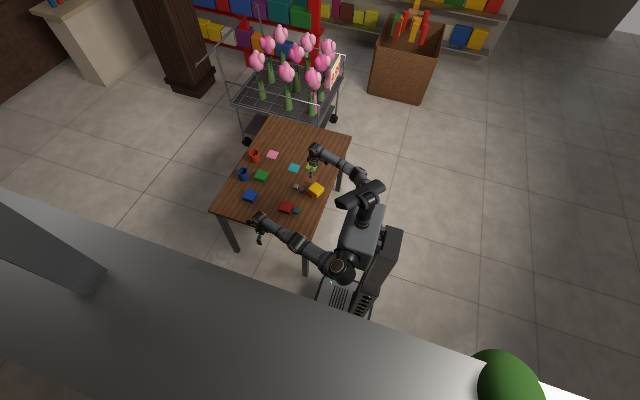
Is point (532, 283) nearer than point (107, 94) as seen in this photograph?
Yes

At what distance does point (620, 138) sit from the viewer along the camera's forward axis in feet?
12.89

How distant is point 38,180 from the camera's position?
3.23 meters

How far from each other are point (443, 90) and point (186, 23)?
3476mm

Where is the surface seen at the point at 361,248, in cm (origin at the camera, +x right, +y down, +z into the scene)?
(17.7, 20.7, 127.3)

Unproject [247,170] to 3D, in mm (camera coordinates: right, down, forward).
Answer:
(-575, -234, 2366)

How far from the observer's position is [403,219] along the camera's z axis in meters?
3.13

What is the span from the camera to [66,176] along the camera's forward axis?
3277mm

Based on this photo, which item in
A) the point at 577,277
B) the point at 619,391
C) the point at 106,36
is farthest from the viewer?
the point at 106,36

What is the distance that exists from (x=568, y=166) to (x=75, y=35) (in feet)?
20.08

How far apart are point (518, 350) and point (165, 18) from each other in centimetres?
463.7

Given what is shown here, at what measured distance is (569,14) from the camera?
5236 mm

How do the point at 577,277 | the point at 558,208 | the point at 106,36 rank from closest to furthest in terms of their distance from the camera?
the point at 577,277 → the point at 558,208 → the point at 106,36

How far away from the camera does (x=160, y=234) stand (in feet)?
9.64

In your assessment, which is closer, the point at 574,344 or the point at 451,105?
the point at 574,344

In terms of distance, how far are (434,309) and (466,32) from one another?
3.89 m

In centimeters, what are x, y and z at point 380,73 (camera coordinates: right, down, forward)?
(79.6, -166.3, 392.5)

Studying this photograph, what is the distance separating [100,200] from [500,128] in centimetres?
485.3

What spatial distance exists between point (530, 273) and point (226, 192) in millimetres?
2889

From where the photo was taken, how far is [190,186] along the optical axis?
3264 mm

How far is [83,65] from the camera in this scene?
389.5 cm

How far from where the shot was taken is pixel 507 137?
12.671 ft

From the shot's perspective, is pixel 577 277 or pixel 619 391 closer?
pixel 619 391
